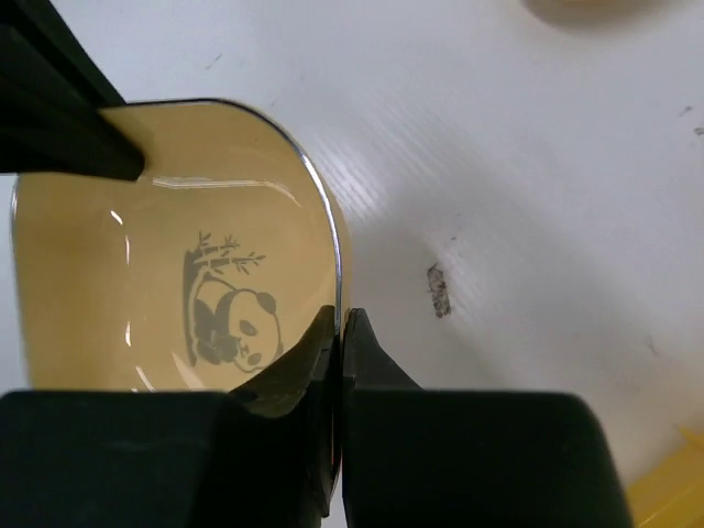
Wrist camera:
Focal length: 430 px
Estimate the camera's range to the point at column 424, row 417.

0.032 meters.

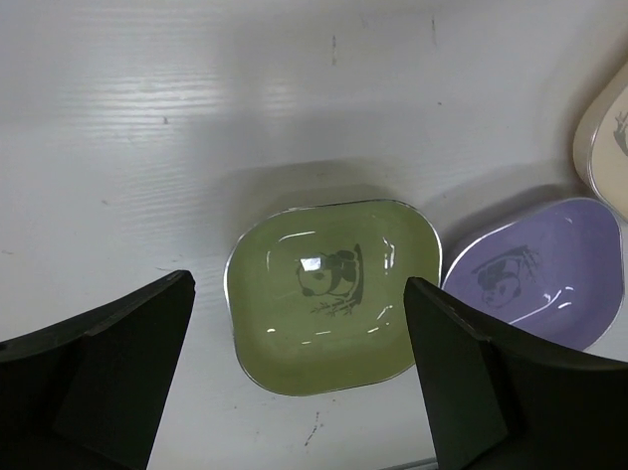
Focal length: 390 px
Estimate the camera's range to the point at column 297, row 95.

0.243 meters.

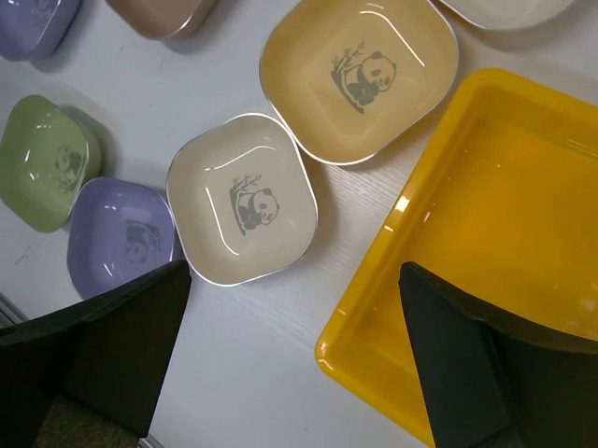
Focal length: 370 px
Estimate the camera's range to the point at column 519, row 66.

0.280 meters.

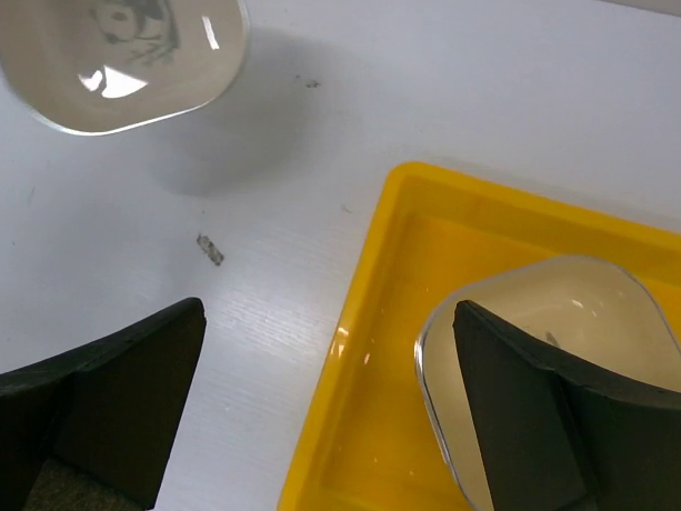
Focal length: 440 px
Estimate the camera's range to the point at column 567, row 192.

0.337 meters.

